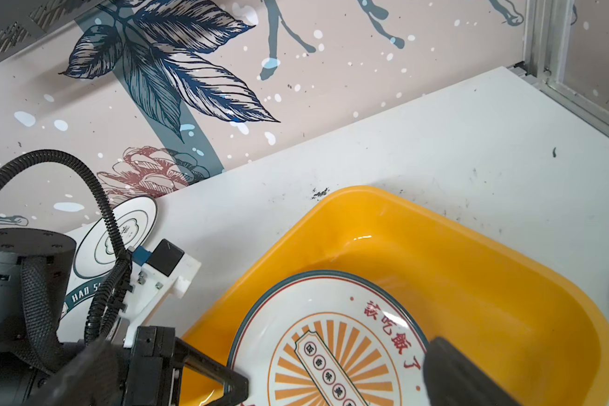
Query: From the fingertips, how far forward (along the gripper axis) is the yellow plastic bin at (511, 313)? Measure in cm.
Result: roughly 12.9 cm
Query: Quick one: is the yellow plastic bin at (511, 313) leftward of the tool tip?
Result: no
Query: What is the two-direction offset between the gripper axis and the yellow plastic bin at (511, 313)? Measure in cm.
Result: right: 20.6 cm, then down: 12.9 cm
